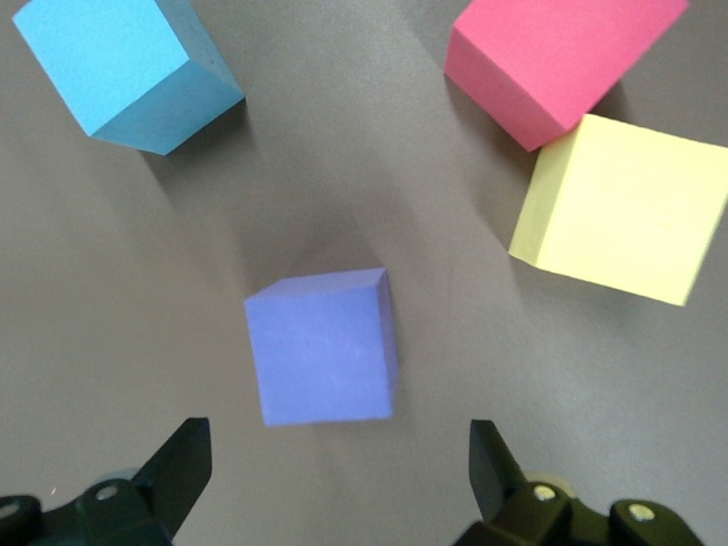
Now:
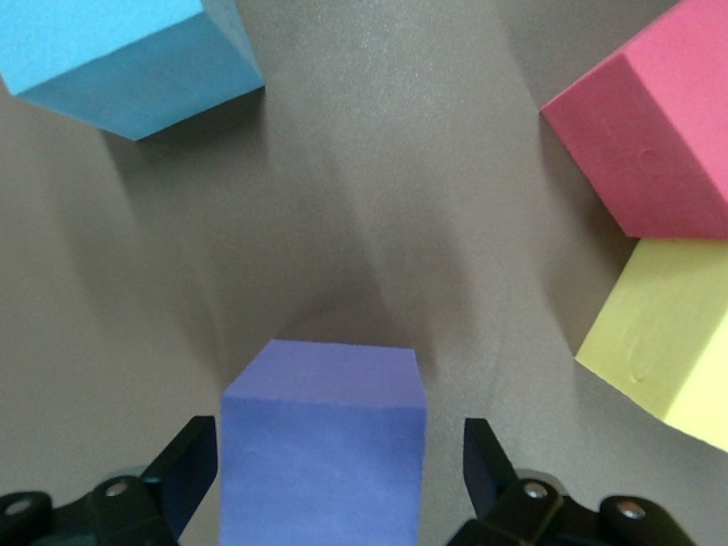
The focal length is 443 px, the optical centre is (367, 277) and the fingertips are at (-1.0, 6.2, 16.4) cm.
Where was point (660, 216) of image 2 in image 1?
[530, 130]
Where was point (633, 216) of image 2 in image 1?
[522, 135]
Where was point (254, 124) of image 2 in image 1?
[243, 126]
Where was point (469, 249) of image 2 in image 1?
[412, 186]
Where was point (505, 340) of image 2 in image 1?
[452, 249]
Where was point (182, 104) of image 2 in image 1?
[191, 122]
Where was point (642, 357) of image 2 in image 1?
[533, 232]
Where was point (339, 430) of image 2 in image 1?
[323, 311]
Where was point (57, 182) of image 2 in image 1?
[117, 194]
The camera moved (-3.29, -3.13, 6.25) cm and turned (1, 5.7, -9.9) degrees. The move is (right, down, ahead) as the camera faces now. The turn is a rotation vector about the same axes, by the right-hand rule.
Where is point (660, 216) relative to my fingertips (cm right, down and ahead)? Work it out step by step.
In image 1: (530, 130)
Lens distortion: small
Without the rotation = (530, 130) rotated by (-1, -5.7, 9.9) degrees = (502, 168)
Parallax in x = 502 − 660 = -158 px
Pixels from centre = 502 − 367 = 135 px
Depth = (focal length × move right − pixels from centre × move ahead) / parallax = (443 × (-3.29) − 135 × 6.25) / (-158) = (-1457.47 − 843.75) / (-158) = -2301.22 / (-158) = 14.6 cm
Right of the camera = (x − centre x) × depth / focal length = (660 − 367) × 14.6 / 443 = 9.7 cm
Down from the camera = (y − centre y) × depth / focal length = (216 − 277) × 14.6 / 443 = -2.0 cm
Offset = (right, down, depth) − fingertips = (9.7, -2.0, 14.6) − (-1.0, 6.2, 16.4) = (10.7, -8.2, -1.8) cm
Would closing now pinch that exact spot? no
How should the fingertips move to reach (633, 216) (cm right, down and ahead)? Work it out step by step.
In image 1: (522, 135)
Lens distortion: small
Without the rotation = (522, 135) rotated by (-1, -5.7, 9.9) degrees = (494, 172)
Parallax in x = 494 − 633 = -139 px
Pixels from centre = 494 − 367 = 127 px
Depth = (focal length × move right − pixels from centre × move ahead) / parallax = (443 × (-3.29) − 127 × 6.25) / (-139) = (-1457.47 − 793.75) / (-139) = -2251.22 / (-139) = 16.2 cm
Right of the camera = (x − centre x) × depth / focal length = (633 − 367) × 16.2 / 443 = 9.7 cm
Down from the camera = (y − centre y) × depth / focal length = (216 − 277) × 16.2 / 443 = -2.2 cm
Offset = (right, down, depth) − fingertips = (9.7, -2.2, 16.2) − (-1.0, 6.2, 16.4) = (10.7, -8.4, -0.2) cm
Would closing now pinch that exact spot? no
